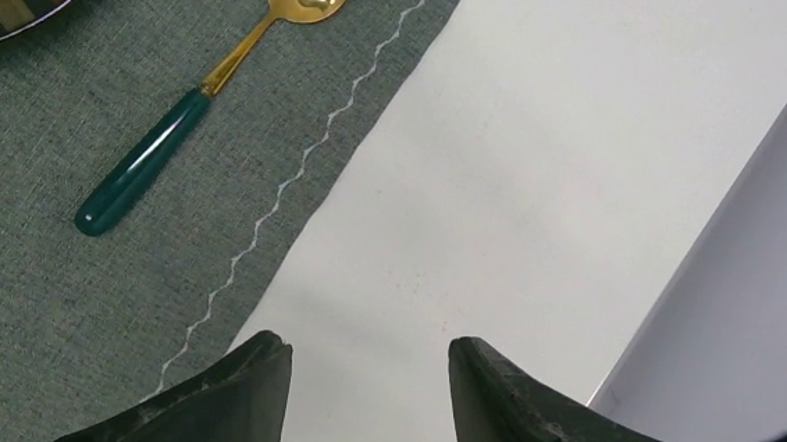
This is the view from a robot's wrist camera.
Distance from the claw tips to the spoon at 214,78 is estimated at 175 millimeters.
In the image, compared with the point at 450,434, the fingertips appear higher.
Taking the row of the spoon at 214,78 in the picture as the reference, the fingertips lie below it.
